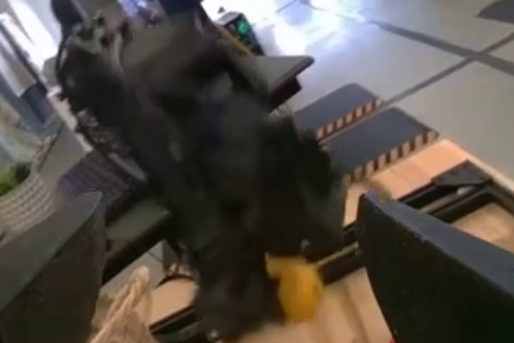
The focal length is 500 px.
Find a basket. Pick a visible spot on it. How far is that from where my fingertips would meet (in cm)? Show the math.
Where the fingertips would meet: pixel (238, 211), depth ≈ 10.9 cm
Basket: pixel (28, 204), depth ≈ 121.4 cm
Forward = object depth − fingertip depth = 121.4 − 10.9 = 110.5 cm
Right of the fingertips ≈ -40.3 cm
Down from the fingertips ≈ 17.3 cm
Distance = √(forward² + right² + down²) = √(110.5² + (-40.3)² + 17.3²) = 118.9 cm
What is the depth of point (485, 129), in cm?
218.7
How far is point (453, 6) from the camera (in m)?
3.511
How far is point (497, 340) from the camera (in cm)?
6.5
